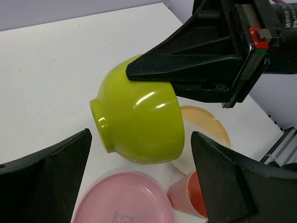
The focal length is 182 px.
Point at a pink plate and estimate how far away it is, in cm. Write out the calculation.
Pixel: (123, 204)
Endpoints: (83, 197), (167, 197)
Size in the image = 167 - 83 = 84 px
Actual size ~ 17.1 cm
Depth = focal length * actual size / size in the image = 182 * 17.1 / 84 = 37.1 cm
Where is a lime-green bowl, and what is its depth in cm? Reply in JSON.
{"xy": [139, 120], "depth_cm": 13.5}
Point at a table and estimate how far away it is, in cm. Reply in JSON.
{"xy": [46, 56], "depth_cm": 49.6}
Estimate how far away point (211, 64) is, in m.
0.120
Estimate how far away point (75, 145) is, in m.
0.118
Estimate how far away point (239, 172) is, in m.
0.073
